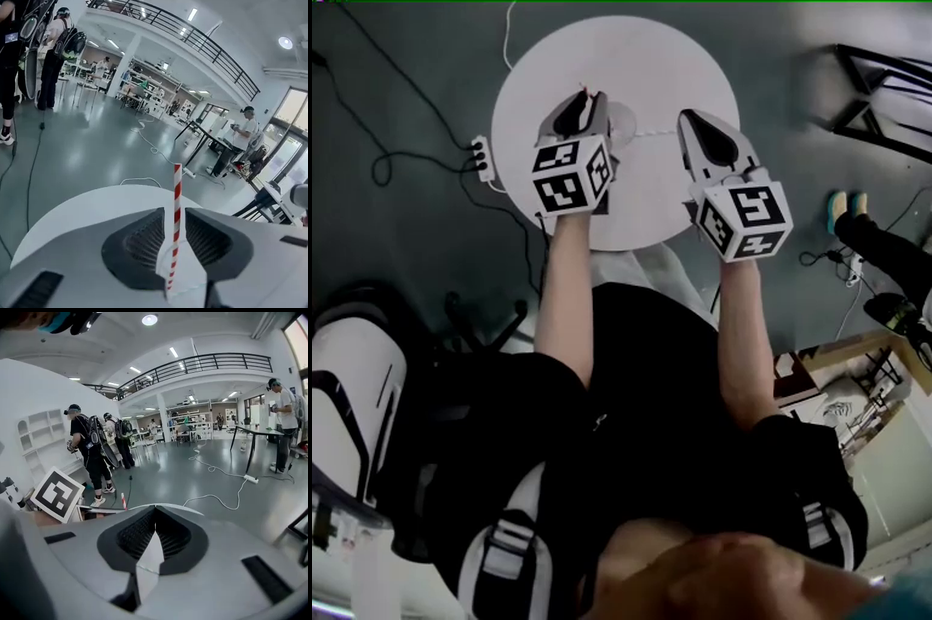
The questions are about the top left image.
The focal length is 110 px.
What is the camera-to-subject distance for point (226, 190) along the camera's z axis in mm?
2024

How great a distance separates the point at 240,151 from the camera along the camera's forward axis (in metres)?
1.852

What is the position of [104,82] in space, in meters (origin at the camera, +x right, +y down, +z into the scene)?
(-2.303, -3.086, 4.203)

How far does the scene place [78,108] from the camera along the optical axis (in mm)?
2221

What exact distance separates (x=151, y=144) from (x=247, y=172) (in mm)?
3528

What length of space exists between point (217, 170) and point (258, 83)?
16.908 ft

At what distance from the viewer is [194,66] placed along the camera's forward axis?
3258mm

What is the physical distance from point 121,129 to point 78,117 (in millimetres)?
899

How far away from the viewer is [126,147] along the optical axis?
1.850m

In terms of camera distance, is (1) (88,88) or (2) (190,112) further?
(2) (190,112)

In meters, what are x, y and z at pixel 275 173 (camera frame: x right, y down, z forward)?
(4.093, 0.694, 2.287)

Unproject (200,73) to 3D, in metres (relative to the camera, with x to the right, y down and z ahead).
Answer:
(1.790, -3.386, 3.612)

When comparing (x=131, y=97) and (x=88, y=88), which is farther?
(x=131, y=97)

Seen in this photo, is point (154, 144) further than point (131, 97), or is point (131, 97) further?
point (131, 97)

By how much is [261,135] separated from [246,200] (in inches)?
63.88

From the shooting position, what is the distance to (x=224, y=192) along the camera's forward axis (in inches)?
75.58

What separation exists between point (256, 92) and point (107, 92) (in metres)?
6.683

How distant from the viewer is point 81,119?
1946 mm

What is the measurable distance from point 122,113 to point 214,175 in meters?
3.111

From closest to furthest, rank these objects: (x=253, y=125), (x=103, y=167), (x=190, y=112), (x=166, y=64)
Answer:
(x=103, y=167), (x=253, y=125), (x=166, y=64), (x=190, y=112)

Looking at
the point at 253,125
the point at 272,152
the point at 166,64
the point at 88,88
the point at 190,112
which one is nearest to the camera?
the point at 253,125

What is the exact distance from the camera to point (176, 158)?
7.452ft

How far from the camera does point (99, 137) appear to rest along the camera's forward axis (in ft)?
5.705
